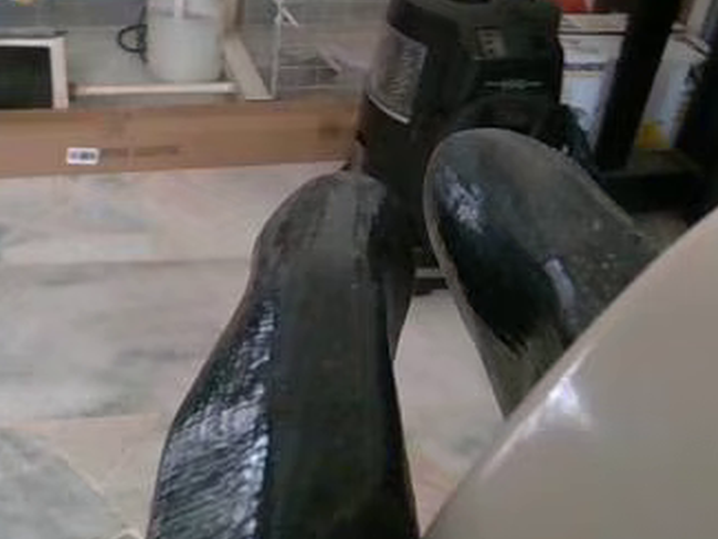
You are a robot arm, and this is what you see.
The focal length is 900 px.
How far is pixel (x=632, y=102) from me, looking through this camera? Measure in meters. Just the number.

1.380

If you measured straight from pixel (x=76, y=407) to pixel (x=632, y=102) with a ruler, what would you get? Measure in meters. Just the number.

0.926

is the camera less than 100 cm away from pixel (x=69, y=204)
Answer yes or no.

no

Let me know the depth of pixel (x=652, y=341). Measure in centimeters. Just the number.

8.2

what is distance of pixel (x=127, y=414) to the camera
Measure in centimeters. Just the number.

105.0

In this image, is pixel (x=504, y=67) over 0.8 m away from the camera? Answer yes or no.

yes

